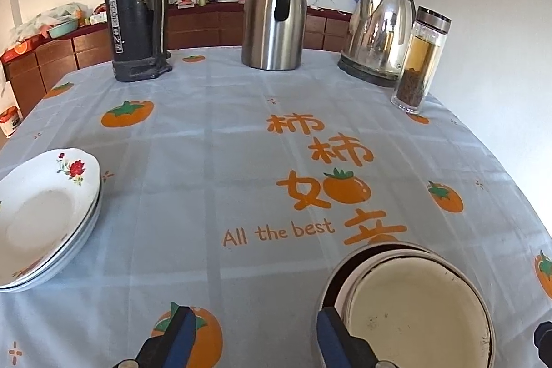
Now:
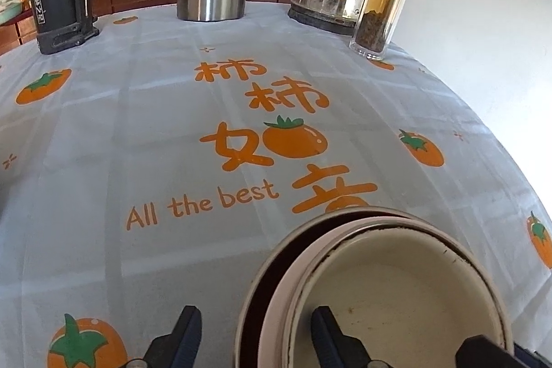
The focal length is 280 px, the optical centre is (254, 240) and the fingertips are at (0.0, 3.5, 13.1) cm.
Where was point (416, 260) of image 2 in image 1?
[429, 283]
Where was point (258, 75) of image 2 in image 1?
[318, 130]
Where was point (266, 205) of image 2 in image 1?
[325, 237]
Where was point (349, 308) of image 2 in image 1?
[385, 313]
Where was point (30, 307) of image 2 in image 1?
[137, 295]
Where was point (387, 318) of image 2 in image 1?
[410, 323]
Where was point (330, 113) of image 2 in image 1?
[374, 166]
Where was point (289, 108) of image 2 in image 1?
[343, 161]
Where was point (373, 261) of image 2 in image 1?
[399, 281]
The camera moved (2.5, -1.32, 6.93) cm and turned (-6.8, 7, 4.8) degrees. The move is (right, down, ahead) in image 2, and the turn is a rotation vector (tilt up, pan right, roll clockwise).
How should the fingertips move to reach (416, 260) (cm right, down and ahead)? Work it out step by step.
In image 1: (429, 283)
Lens distortion: too large to triangulate
Estimated depth ≈ 11.7 cm
Right of the camera ≈ 7.7 cm
Down from the camera ≈ 1.0 cm
Offset = (right, down, depth) − fingertips = (7.7, 1.0, 11.7) − (0.0, 3.5, 13.1) = (7.7, -2.5, -1.4) cm
If I closed now, would that point be between the fingertips? no
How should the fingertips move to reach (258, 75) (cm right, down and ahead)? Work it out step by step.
In image 1: (318, 130)
Lens distortion: too large to triangulate
Estimated depth ≈ 27.7 cm
Right of the camera ≈ 0.5 cm
Down from the camera ≈ -18.7 cm
Offset = (right, down, depth) − fingertips = (0.5, -18.7, 27.7) − (0.0, 3.5, 13.1) = (0.5, -22.2, 14.6) cm
If I closed now, would that point be between the fingertips? no
